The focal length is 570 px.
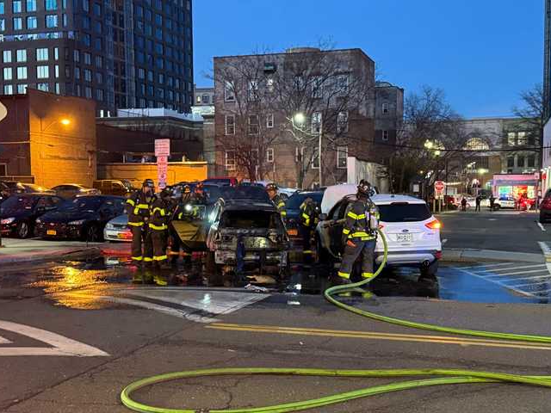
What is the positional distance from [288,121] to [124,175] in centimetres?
1608

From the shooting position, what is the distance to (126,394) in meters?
4.58

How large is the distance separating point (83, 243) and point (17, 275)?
210 inches

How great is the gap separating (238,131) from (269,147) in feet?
13.3

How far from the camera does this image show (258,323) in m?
7.21

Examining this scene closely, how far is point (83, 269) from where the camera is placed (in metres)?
12.6

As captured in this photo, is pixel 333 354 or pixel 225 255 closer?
pixel 333 354

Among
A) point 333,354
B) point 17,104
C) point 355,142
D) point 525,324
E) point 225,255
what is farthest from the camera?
point 355,142

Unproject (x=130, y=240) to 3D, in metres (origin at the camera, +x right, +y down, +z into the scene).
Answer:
(-4.31, 1.01, 16.93)

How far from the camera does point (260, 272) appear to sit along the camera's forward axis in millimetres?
12045

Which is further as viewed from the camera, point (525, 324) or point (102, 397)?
point (525, 324)

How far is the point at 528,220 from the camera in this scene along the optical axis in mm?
30159

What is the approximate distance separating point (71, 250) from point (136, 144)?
153 feet

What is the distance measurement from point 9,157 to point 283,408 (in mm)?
42098

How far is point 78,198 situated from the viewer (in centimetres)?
1901

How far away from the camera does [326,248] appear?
43.0 ft

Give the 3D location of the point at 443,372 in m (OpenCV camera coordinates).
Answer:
(1.53, 1.50, 5.18)

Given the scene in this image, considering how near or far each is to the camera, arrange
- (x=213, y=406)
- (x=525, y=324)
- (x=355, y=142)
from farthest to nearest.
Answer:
(x=355, y=142) > (x=525, y=324) > (x=213, y=406)

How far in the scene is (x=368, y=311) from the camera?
26.5ft

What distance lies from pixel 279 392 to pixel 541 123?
74.4m

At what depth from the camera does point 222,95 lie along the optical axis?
54.7 m

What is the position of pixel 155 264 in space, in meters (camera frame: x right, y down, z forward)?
(-2.74, 1.33, 13.01)
